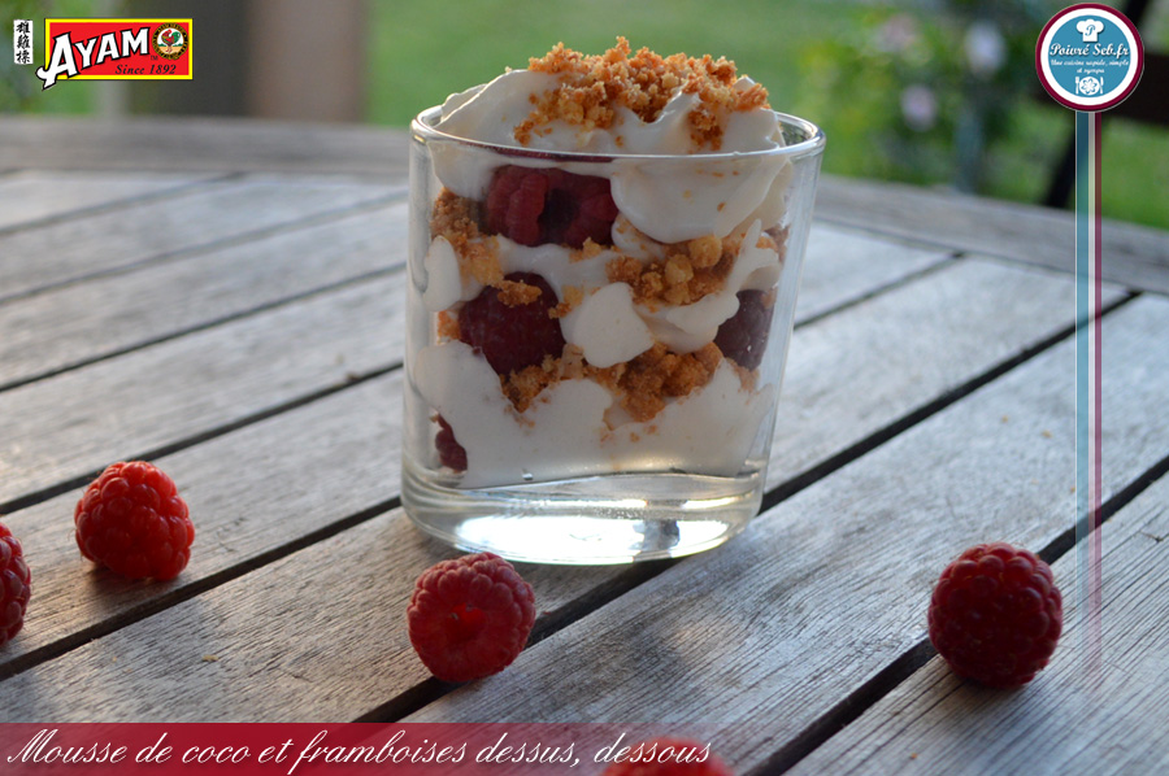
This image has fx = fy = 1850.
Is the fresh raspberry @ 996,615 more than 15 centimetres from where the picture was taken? Yep.
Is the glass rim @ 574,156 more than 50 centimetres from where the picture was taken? Nope.
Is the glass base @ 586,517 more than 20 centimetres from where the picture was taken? Yep.
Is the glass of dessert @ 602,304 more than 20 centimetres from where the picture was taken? Yep.
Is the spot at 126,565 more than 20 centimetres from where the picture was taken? Yep.
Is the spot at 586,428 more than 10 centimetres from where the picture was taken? Yep.
